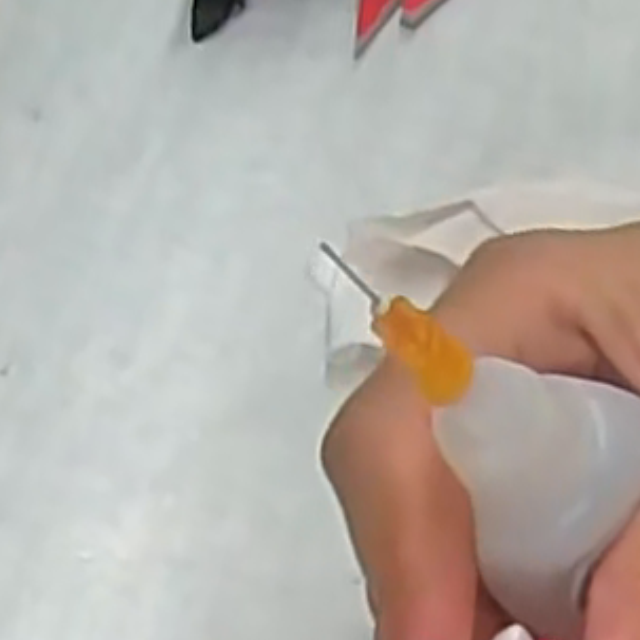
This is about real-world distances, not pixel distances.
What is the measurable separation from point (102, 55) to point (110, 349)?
0.263 ft

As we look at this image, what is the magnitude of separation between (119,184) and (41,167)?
0.018 metres

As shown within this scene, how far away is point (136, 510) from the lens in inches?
10.64

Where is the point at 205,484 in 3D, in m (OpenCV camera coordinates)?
(-0.022, 0.032, 0.272)

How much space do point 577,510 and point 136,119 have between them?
185 millimetres

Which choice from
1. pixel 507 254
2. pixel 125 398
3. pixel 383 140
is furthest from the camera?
pixel 383 140

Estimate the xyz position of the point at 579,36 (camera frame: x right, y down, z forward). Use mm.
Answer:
(62, -68, 327)

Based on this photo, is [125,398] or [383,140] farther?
[383,140]

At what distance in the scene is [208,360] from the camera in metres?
0.287

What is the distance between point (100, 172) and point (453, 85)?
83 millimetres

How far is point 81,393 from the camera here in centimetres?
28.5

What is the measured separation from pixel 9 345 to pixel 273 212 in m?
0.062

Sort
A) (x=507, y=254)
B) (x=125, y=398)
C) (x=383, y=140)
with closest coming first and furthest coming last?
(x=507, y=254) < (x=125, y=398) < (x=383, y=140)

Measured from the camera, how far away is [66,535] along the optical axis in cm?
26.8

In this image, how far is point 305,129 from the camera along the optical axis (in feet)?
1.049

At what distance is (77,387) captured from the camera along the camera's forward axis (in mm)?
286

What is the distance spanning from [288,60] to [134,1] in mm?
43

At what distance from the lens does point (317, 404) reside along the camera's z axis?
0.916 ft

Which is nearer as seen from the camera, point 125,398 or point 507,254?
point 507,254

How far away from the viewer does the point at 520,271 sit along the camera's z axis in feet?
0.621

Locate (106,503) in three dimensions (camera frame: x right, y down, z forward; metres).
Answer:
(-0.040, 0.035, 0.272)

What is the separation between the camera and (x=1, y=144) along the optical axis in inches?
12.56
